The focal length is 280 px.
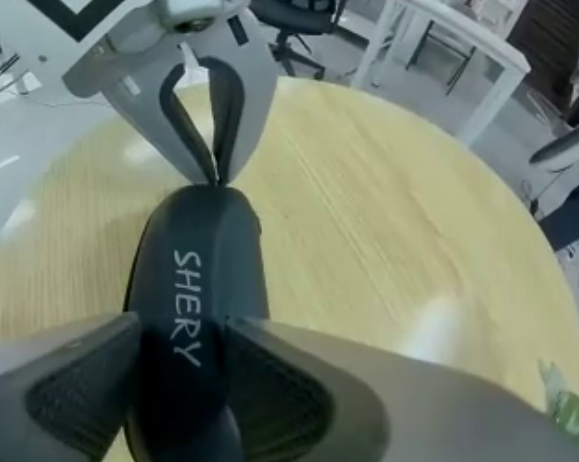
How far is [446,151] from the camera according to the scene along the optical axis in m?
0.37

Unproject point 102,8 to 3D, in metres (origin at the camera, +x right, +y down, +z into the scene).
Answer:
(-0.056, -0.073, 0.059)

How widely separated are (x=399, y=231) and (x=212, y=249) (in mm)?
187

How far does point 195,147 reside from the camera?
15.7cm

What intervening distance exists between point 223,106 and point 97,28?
3.73 inches

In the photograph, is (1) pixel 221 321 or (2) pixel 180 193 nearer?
(1) pixel 221 321

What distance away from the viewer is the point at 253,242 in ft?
0.49

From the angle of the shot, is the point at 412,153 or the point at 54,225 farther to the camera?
the point at 412,153

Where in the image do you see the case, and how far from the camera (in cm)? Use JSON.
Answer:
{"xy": [186, 331], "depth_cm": 10.4}

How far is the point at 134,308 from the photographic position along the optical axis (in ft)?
0.36

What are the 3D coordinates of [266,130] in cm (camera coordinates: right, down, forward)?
(-2.0, -10.0, 27.2)

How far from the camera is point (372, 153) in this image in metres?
0.31

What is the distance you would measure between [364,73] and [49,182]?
6.728 ft

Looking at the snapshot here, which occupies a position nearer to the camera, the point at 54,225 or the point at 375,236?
the point at 54,225

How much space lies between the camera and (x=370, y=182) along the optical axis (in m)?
0.28

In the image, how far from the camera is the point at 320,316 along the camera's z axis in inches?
7.51

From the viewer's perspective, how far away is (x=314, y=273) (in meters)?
0.21

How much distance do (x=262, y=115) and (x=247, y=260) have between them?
0.275ft
